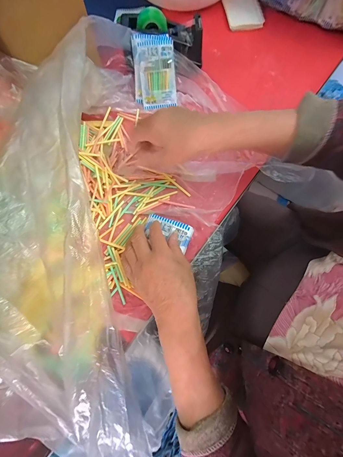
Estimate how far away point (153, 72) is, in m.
0.404
